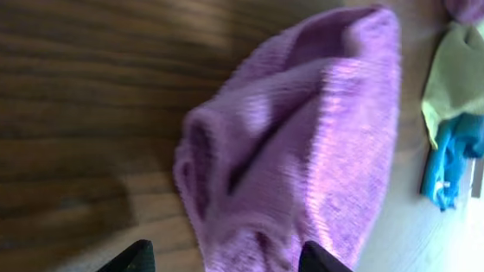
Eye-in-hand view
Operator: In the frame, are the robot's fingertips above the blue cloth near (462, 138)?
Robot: No
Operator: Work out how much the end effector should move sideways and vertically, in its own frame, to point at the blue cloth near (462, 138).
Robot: Right: 334mm, then down: 77mm
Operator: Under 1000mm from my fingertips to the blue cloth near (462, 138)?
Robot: Yes
